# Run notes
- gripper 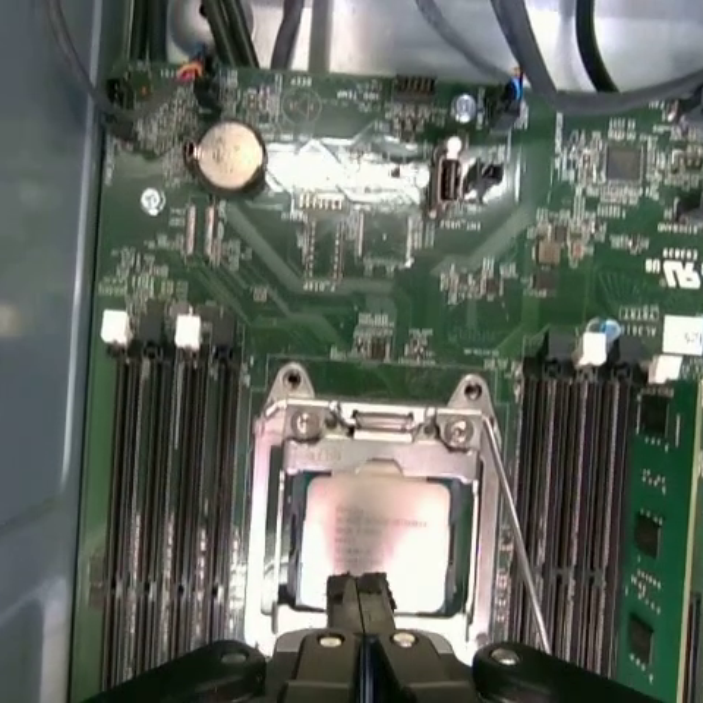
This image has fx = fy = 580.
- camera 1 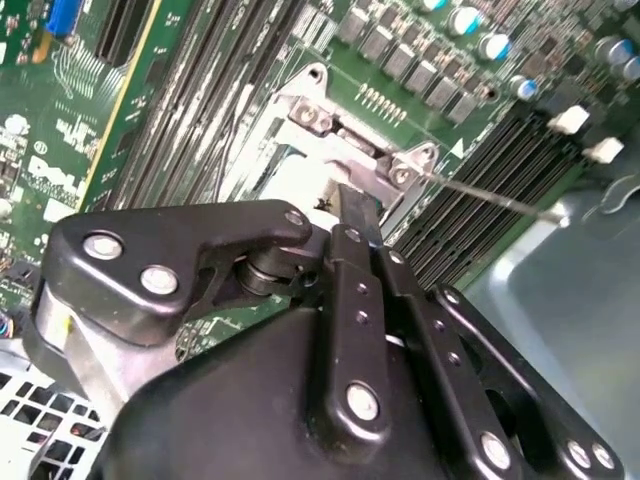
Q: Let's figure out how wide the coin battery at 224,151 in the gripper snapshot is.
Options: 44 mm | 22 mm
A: 22 mm
